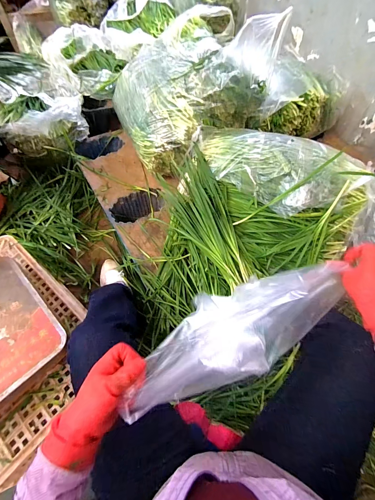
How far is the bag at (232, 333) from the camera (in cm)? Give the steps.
Opposite edges: (122, 418), (344, 266)
Real size ≈ 41.8 cm
Apparent size = √((344 − 122)² + (418 − 266)²) = 269 px
Focal length ≈ 240 px
Depth = focal length × real size ÷ apparent size = 240 × 41.8 ÷ 269 = 37.3 cm
